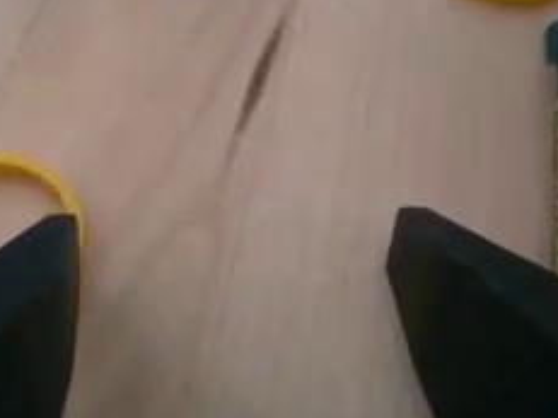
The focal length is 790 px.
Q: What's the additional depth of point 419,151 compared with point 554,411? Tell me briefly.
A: Looks like 4.7 centimetres.
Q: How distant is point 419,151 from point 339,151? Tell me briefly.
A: They're about 1.2 centimetres apart.
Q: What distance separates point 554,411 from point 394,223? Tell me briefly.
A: I get 4.5 centimetres.
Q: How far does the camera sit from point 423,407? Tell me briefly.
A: About 10.7 centimetres.
